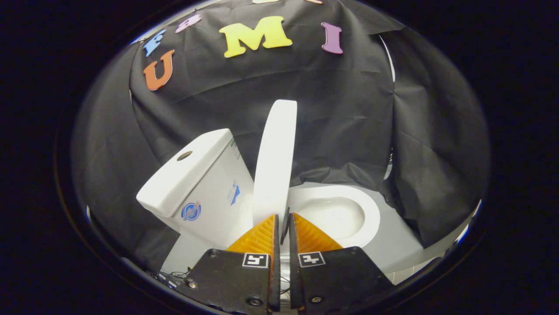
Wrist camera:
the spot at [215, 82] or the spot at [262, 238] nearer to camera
The spot at [262, 238].

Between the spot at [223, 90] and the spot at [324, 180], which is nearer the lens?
The spot at [223, 90].

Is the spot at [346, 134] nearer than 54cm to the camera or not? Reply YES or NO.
NO.

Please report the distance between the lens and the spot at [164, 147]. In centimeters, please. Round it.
83cm.

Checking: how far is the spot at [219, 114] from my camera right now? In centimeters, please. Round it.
72cm.

